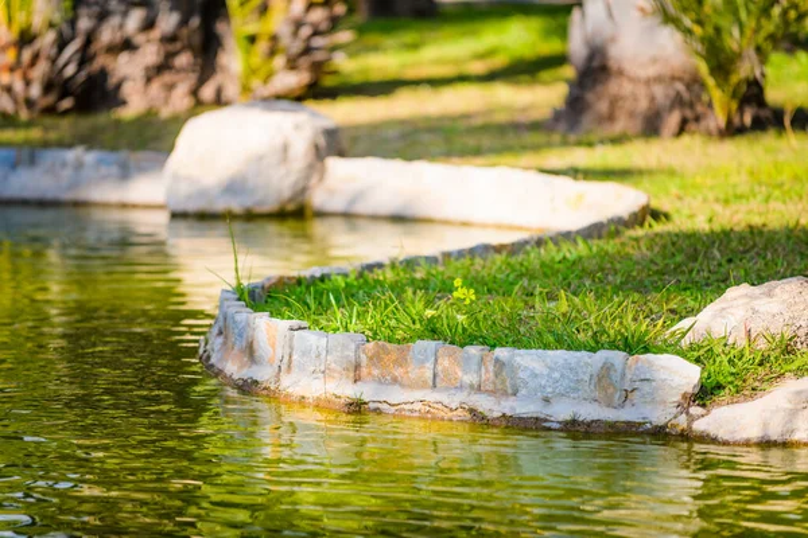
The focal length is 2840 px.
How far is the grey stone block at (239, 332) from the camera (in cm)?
1518.1
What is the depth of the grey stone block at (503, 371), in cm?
1324.3
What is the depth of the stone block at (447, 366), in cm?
1345.1
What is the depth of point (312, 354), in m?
14.068
